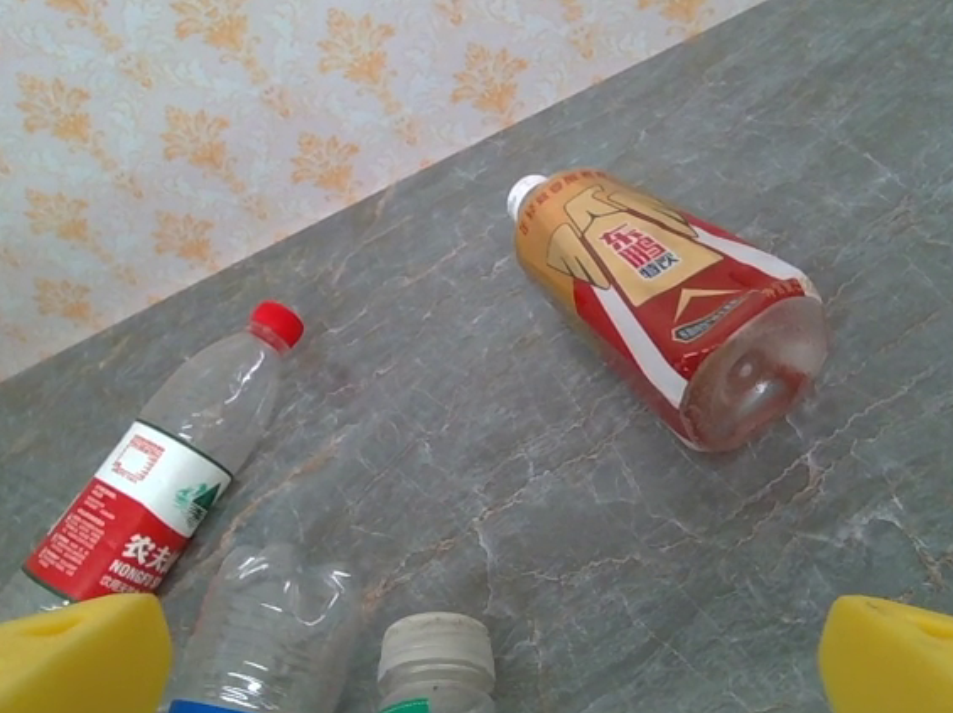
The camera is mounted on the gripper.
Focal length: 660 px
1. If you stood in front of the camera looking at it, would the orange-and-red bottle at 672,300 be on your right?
no
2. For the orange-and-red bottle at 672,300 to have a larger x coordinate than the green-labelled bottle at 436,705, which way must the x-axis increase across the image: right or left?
right
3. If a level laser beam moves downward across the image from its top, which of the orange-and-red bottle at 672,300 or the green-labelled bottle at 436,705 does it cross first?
the orange-and-red bottle
